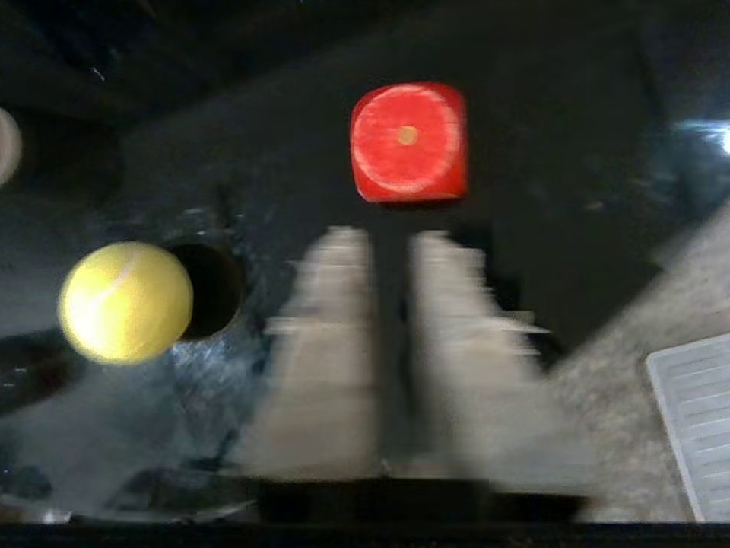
1. Say how far pixel (x=614, y=109) is from the tennis ball near (x=124, y=302).
26.7cm
2. Looking at this photo, is pixel (x=225, y=365) or pixel (x=723, y=226) farther from where the picture was taken?
Pixel (x=225, y=365)
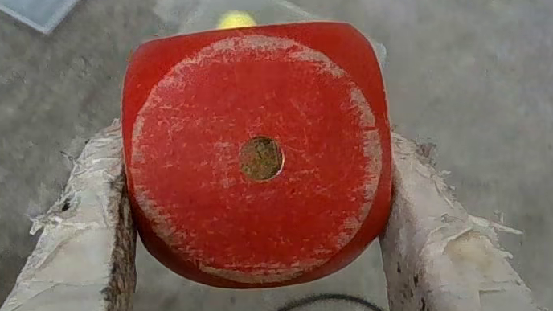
3. Say how far pixel (x=444, y=33) is from pixel (x=422, y=62).
6.5cm
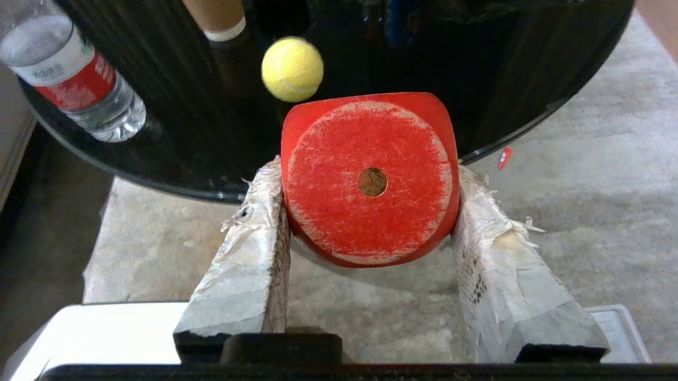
4. Say how far pixel (x=35, y=180) is from pixel (x=127, y=271).
42.4cm
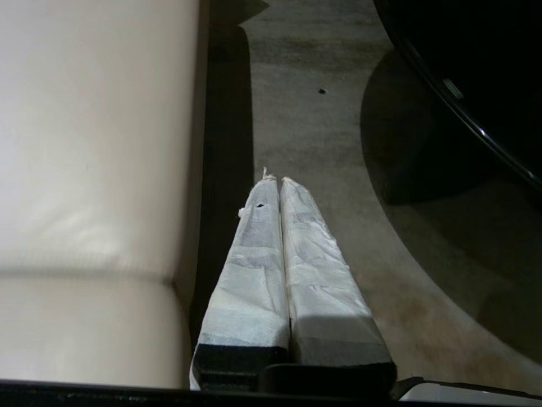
5. Say how far the sofa near (x=34, y=142) is from pixel (x=12, y=52).
11.6cm
